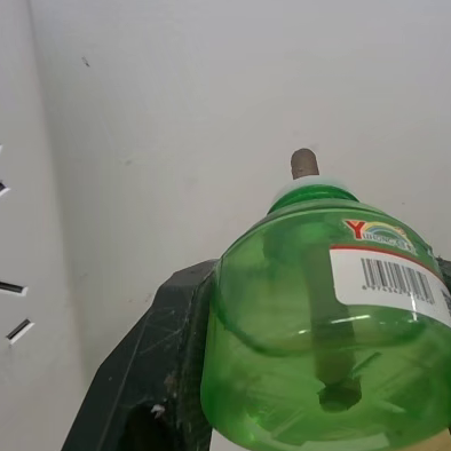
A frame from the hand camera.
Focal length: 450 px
<question>Grasp planning: width of the bottle?
(A) 31 millimeters
(B) 20 millimeters
(C) 48 millimeters</question>
<answer>(C) 48 millimeters</answer>
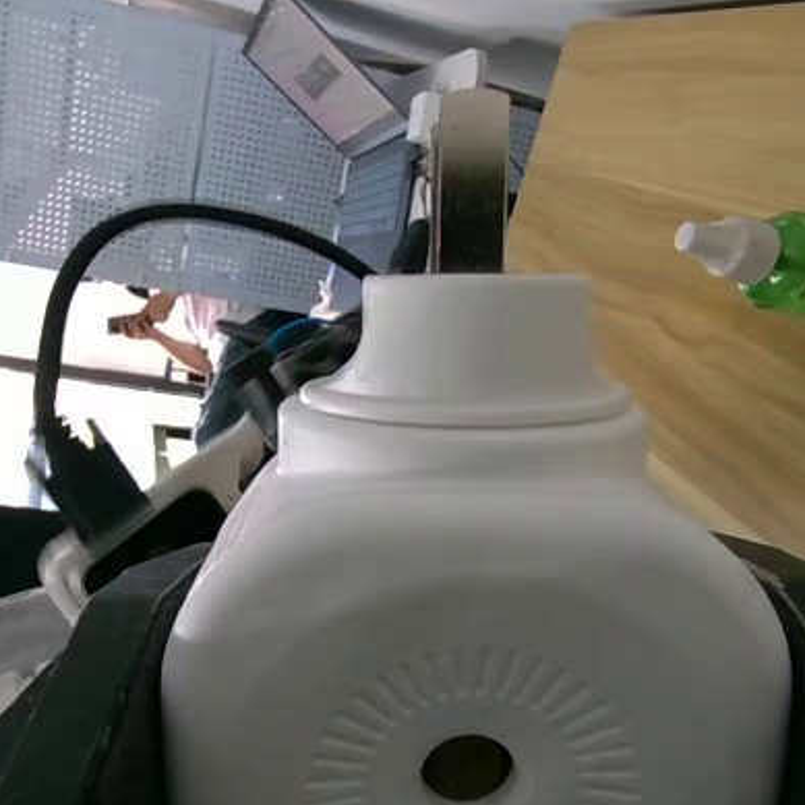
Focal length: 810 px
<question>Grasp planning: width of the white cap at pixel 737,249?
(A) 49 millimeters
(B) 25 millimeters
(C) 6 millimeters
(D) 12 millimeters</question>
<answer>(B) 25 millimeters</answer>
